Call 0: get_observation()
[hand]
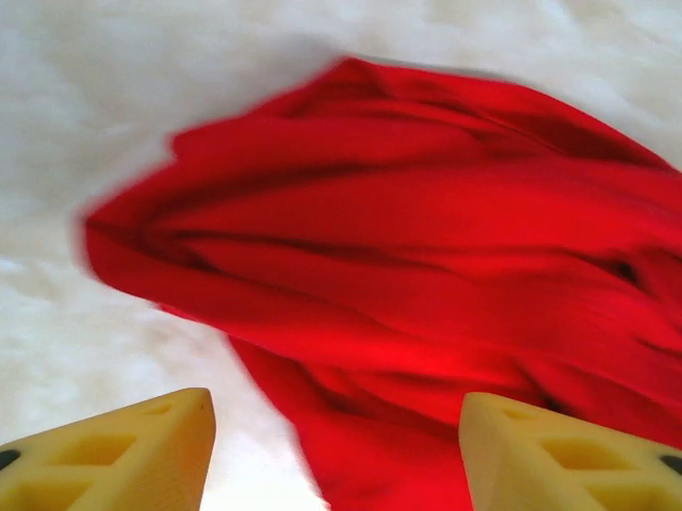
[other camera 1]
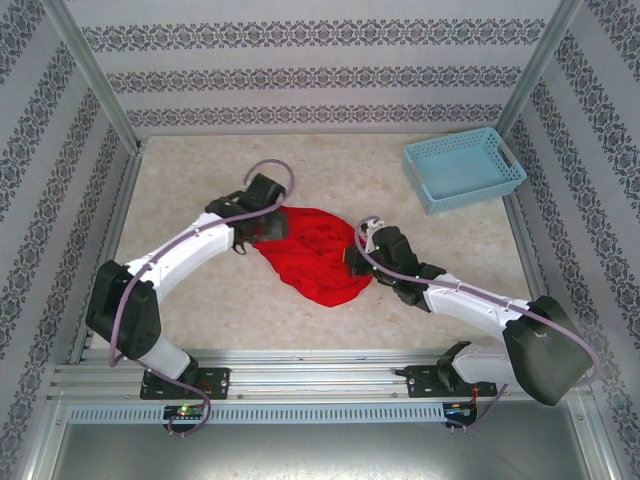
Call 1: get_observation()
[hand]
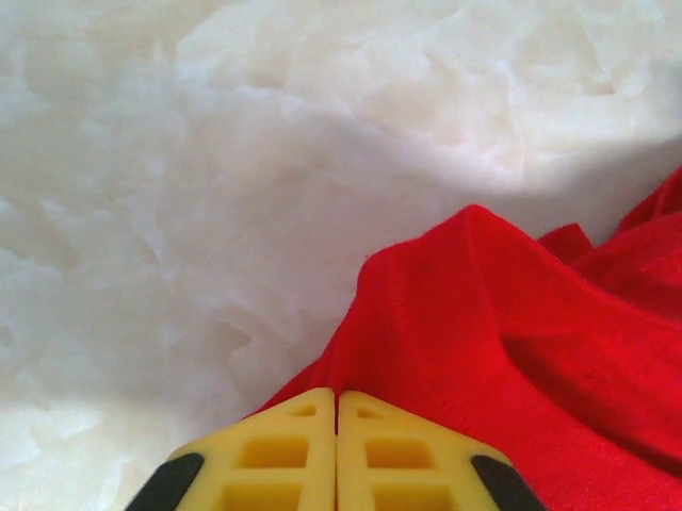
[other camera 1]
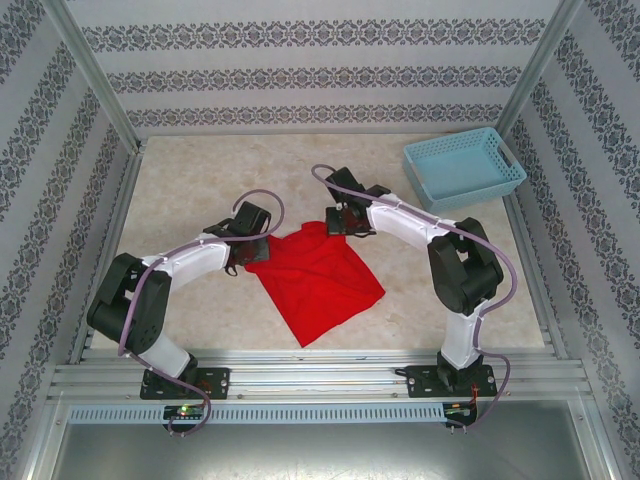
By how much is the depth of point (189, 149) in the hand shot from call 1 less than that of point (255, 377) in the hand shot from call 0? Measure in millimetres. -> 68 mm.
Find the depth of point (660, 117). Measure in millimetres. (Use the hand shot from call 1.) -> Approximately 139 mm.
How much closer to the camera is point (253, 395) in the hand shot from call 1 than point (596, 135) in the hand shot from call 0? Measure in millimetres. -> 97 mm.
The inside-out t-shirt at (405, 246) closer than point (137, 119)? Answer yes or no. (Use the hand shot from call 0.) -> Yes.
